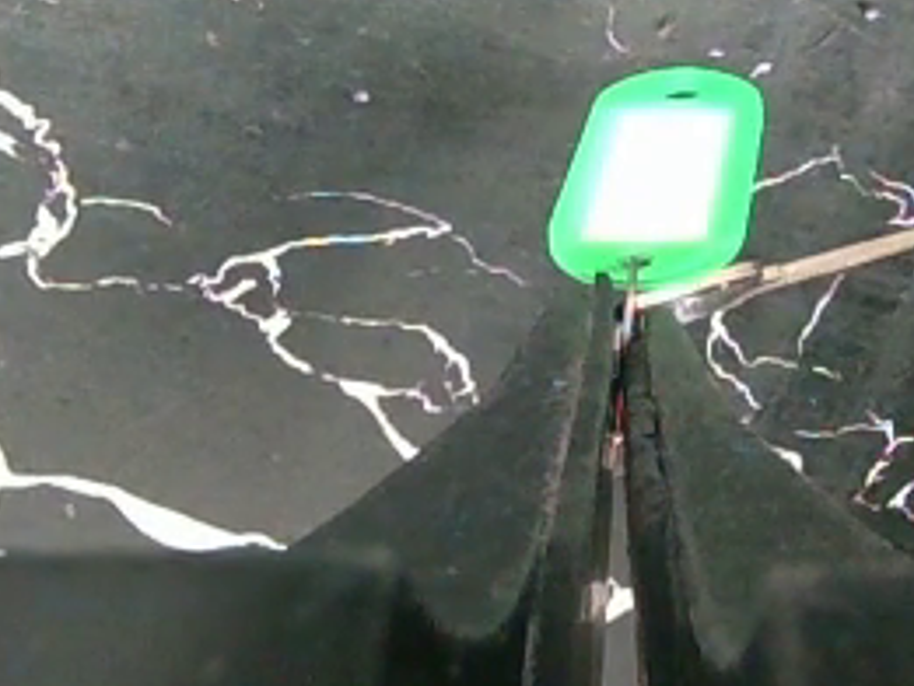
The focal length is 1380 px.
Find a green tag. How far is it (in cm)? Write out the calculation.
Location: (663, 169)
Opposite edges: (570, 164), (750, 192)
Apparent size = sqrt((750 - 570)^2 + (192 - 164)^2) = 182 px
Real size: about 2.1 cm
Distance = focal length * real size / apparent size = 1380 * 2.1 / 182 = 15.9 cm
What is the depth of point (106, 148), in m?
0.209
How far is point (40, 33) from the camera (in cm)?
20.1
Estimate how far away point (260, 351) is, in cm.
22.6
